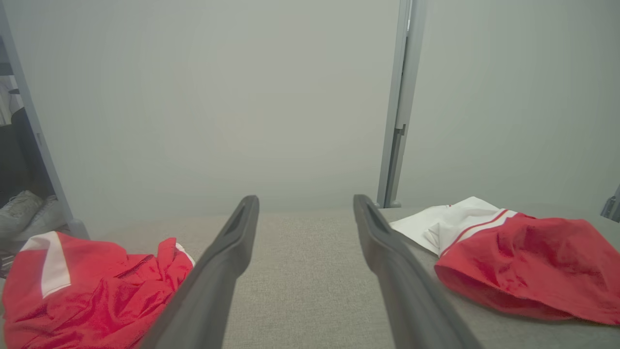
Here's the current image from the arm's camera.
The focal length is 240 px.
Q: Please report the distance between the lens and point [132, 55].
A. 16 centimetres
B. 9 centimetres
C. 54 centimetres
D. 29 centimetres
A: C
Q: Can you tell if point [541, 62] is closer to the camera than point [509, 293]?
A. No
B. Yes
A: A
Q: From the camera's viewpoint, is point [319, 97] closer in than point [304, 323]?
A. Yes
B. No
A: B
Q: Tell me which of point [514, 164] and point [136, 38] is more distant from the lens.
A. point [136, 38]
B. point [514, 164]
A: B
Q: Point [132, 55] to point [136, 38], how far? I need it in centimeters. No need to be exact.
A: 4 centimetres
